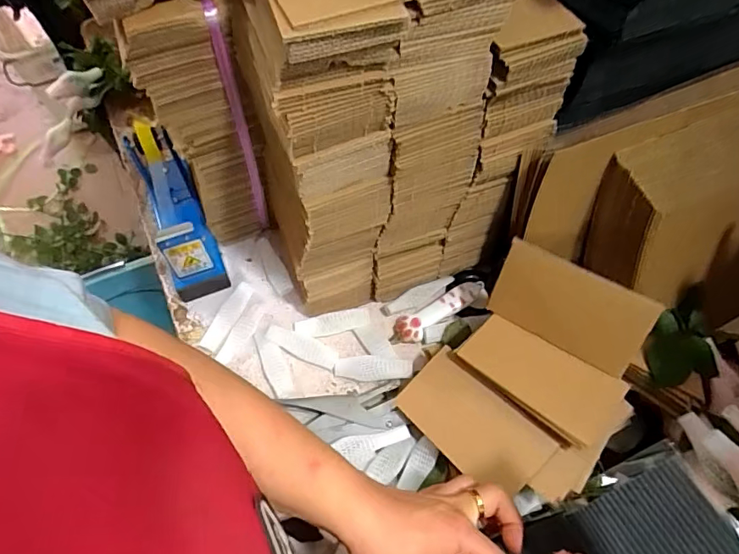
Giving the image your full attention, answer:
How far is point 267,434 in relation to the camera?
31.2 centimetres

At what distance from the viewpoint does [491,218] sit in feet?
1.727

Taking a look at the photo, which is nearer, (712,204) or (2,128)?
(712,204)

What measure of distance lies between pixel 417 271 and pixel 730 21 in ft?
1.214

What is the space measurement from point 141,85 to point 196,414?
1.049ft

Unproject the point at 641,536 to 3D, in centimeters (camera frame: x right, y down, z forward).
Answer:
(15.2, 14.5, 26.7)

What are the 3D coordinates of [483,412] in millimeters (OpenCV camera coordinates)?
(108, 128, 450)

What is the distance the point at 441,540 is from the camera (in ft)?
1.011

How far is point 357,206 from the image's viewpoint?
421 millimetres

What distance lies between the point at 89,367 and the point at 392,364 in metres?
0.359

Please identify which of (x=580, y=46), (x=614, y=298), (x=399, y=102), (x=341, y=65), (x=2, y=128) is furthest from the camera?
(x=2, y=128)

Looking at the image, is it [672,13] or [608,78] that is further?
[608,78]

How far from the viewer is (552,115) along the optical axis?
0.436 meters

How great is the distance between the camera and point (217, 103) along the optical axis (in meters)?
0.453

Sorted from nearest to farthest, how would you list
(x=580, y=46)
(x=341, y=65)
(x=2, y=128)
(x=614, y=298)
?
(x=341, y=65) < (x=580, y=46) < (x=614, y=298) < (x=2, y=128)

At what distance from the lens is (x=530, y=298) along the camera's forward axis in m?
0.471

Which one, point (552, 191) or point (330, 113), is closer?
point (330, 113)

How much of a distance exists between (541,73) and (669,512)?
321mm

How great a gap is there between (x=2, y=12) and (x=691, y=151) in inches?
99.01

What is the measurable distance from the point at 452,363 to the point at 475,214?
0.159 m

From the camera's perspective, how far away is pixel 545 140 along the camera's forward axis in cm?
44.7

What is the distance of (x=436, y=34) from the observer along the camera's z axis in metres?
0.324

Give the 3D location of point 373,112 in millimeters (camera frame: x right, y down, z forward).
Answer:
(3, -119, 345)
